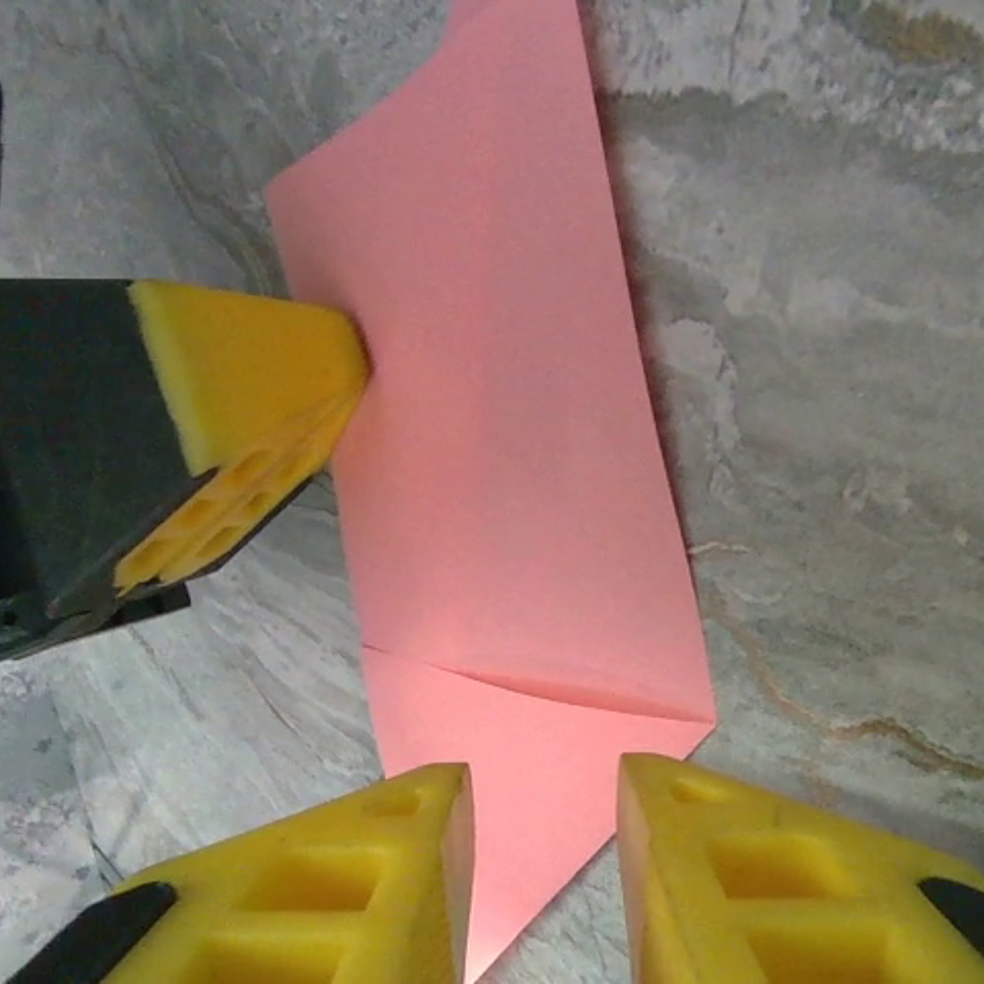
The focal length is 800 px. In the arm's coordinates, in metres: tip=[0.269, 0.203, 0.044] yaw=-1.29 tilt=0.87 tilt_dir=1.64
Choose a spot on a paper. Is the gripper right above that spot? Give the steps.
Paper: pixel (531, 640)
Where the gripper would land: (707, 704)
Gap right in the picture ≈ -0.035 m
Gap up in the picture ≈ -0.002 m
Picture right, in the arm's axes = (cos(yaw), sin(yaw)) = (cos(-1.29), sin(-1.29)) = (0.277, -0.961)
Picture up, in the arm's axes = (-sin(yaw), cos(yaw)) = (0.961, 0.277)
Move = gap right · picture right + gap up · picture up = -0.035 · (0.277, -0.961) + (-0.002) · (0.961, 0.277) = (-0.012, 0.033) m
Target = tip + move = (0.269, 0.203) + (-0.012, 0.033) = (0.257, 0.236) m
Distance to move = √((-0.012)² + 0.033²) = 0.035 m
Lined up (within 0.02 m)? 0.035 ≥ 0.02, so no
